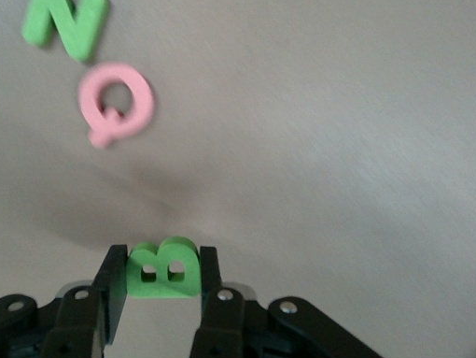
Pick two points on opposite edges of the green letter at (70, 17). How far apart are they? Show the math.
Physical span: about 3.2 cm
Opposite edges: (29, 3), (101, 28)
Span in the image = sqrt((101 - 29)^2 + (28 - 3)^2) = 76 px
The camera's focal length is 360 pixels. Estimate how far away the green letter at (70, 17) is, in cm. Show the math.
Depth = focal length * physical span / span in the image = 360 * 3.2 / 76 = 15.2 cm
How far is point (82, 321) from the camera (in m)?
0.10
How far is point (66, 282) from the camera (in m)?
0.19
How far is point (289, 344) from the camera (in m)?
0.10
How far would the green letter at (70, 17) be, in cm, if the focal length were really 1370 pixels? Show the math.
Depth = focal length * physical span / span in the image = 1370 * 3.2 / 76 = 57.7 cm
